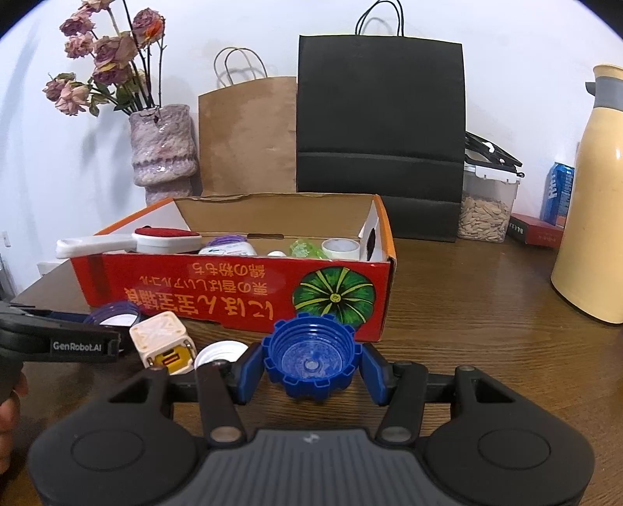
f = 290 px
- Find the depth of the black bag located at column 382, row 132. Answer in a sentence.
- The range from the camera to the black bag located at column 382, row 132 is 373 millimetres.
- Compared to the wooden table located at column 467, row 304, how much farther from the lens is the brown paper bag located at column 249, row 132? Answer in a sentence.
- Behind the wooden table located at column 467, row 304, at a greater camera distance, sits the brown paper bag located at column 249, row 132, by 177 millimetres.
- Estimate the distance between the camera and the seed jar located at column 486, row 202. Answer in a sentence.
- The range from the camera to the seed jar located at column 486, row 202 is 394 millimetres.
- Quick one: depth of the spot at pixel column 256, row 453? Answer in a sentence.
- The spot at pixel column 256, row 453 sits 50 millimetres from the camera.
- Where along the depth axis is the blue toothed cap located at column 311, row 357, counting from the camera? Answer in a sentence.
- In camera coordinates, the blue toothed cap located at column 311, row 357 has a depth of 142 millimetres.
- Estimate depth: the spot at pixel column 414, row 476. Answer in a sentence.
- The image puts the spot at pixel column 414, row 476 at a depth of 42 millimetres.
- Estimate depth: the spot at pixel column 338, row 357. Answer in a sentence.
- The camera is separated from the spot at pixel column 338, row 357 by 141 millimetres.
